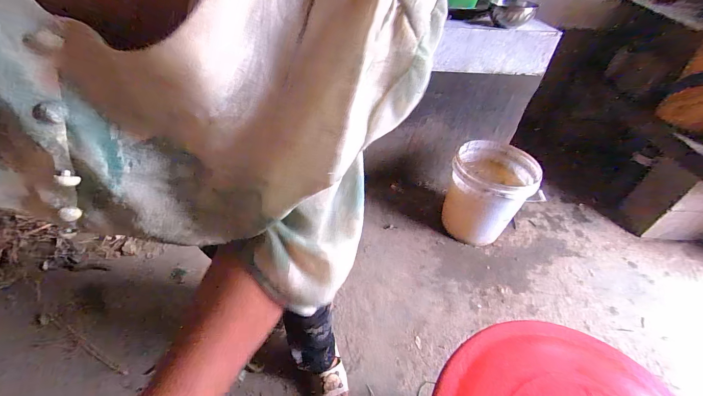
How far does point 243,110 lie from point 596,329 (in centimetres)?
139.0

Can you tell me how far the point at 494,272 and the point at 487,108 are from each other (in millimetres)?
748

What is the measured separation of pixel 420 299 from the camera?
1.130 metres

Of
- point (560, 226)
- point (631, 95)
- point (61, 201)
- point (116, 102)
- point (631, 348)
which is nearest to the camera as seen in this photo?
point (116, 102)

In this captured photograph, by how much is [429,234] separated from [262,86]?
128.9cm

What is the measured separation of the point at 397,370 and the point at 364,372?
10.2cm

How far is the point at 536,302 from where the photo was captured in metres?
1.088

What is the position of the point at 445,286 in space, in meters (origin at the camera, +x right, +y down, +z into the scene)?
(0.371, 0.349, 1.188)

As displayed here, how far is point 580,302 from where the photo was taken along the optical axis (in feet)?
3.674

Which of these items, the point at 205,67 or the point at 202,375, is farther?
the point at 202,375

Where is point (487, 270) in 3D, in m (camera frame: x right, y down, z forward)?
(0.566, 0.299, 1.251)

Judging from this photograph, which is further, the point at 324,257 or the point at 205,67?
the point at 324,257

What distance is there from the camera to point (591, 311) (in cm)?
106.7

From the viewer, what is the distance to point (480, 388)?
458 mm

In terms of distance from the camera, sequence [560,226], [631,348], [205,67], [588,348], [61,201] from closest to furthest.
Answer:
[205,67]
[61,201]
[588,348]
[631,348]
[560,226]

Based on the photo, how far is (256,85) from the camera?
0.512 feet

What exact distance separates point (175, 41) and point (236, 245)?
0.521 feet

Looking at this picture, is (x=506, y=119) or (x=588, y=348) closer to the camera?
(x=588, y=348)

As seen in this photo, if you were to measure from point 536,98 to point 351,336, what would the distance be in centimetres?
121.9

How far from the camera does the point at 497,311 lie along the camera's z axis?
1101mm

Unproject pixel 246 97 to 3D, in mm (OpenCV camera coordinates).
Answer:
(-55, -52, 157)

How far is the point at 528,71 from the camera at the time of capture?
1.231 m

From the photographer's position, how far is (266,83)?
0.159 metres
